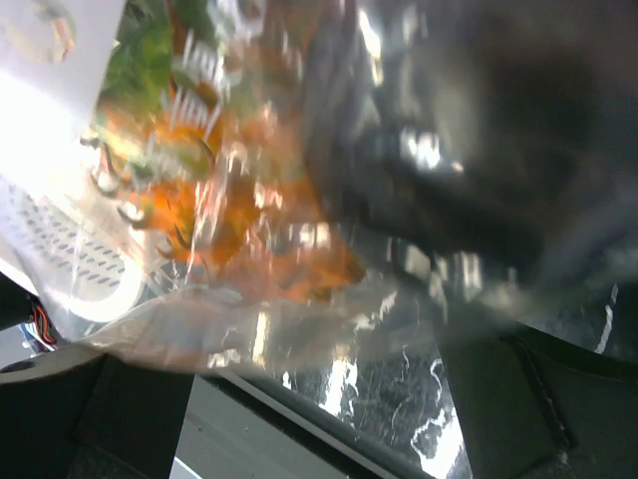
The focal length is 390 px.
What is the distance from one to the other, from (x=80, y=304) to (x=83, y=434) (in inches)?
6.76

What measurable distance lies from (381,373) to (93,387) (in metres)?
0.181

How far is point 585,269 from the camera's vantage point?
0.532 ft

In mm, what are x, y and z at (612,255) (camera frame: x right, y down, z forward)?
(117, 5, 156)

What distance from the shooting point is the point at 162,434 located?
109 millimetres

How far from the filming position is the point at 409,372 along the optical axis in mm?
221

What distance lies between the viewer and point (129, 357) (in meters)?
0.090

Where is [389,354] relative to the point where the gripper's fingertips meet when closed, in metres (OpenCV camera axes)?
(0.040, 0.045, 0.076)

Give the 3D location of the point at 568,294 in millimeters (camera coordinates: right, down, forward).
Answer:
(106, 22, 168)

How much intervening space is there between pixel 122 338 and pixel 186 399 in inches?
1.78

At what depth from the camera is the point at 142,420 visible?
0.318 feet

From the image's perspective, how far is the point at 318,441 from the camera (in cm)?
27.9

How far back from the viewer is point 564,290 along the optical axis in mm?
168

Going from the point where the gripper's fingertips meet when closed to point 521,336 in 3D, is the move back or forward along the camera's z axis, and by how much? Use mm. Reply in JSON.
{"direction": "back", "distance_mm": 55}

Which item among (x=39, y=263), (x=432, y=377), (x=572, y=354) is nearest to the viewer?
(x=572, y=354)

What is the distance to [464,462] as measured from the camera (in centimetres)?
21.8

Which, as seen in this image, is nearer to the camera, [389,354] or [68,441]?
[68,441]

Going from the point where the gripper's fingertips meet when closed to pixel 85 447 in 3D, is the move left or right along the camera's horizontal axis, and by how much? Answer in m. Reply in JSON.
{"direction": "left", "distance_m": 0.044}

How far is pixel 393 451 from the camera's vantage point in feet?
0.800

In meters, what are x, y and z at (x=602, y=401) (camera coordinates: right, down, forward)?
(0.044, 0.025, 0.060)

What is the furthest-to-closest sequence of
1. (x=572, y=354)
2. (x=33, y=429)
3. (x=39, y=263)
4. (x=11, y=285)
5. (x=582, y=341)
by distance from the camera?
(x=11, y=285) > (x=39, y=263) > (x=582, y=341) > (x=572, y=354) > (x=33, y=429)

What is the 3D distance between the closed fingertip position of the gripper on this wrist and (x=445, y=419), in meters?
0.126

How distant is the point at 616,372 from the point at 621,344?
0.391 feet

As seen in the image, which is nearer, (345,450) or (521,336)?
(521,336)

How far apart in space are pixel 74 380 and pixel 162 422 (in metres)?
0.046

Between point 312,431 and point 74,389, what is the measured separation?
23.9 cm
